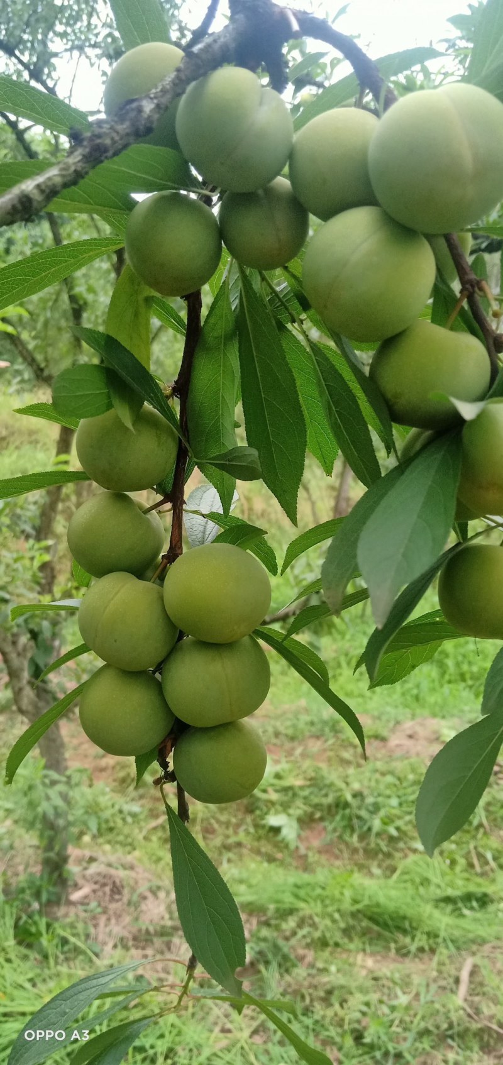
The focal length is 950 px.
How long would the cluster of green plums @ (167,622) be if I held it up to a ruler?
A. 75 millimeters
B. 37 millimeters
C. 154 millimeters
C.
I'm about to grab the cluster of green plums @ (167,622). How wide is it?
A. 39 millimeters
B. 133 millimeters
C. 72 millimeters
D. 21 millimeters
C.
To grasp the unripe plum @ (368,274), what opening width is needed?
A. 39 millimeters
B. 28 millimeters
A.
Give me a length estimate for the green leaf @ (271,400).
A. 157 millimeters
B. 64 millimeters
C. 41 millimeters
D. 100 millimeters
D.
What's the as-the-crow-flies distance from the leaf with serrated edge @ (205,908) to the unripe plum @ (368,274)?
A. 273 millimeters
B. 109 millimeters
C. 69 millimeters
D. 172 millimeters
A.
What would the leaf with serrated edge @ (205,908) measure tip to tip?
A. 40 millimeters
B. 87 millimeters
B.
